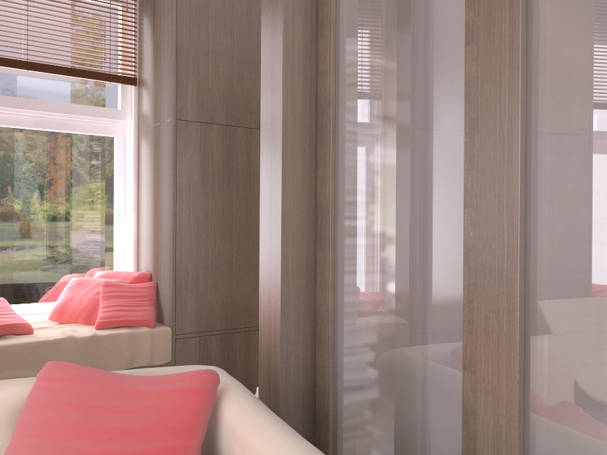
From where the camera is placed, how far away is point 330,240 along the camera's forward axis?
1690 millimetres

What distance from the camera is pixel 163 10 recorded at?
3882mm

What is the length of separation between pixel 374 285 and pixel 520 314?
57 cm

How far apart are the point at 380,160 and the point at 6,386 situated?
108 cm

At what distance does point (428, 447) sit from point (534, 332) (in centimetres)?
46

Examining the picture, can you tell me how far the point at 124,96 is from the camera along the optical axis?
4237mm

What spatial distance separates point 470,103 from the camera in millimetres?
1115

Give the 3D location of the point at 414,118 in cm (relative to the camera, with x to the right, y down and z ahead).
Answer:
(24, -23, 132)

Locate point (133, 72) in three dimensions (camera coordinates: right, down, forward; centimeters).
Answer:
(-116, -106, 423)

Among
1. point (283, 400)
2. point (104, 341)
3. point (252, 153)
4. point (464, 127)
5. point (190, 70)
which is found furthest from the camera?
point (252, 153)

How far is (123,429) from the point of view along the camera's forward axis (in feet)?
4.54

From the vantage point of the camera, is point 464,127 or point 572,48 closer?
point 572,48

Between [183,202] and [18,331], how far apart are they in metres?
1.17

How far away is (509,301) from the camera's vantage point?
0.95 metres

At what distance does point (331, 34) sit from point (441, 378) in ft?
3.22

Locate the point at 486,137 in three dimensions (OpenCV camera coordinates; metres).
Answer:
(0.30, -0.15, 1.01)

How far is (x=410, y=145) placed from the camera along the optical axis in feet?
4.36

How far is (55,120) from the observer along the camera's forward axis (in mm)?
4041

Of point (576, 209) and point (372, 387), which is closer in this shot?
point (576, 209)

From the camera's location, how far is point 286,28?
5.74 ft

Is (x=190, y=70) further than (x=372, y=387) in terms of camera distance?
Yes

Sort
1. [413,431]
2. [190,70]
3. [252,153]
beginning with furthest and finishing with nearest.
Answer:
[252,153]
[190,70]
[413,431]

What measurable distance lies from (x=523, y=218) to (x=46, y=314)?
12.1ft
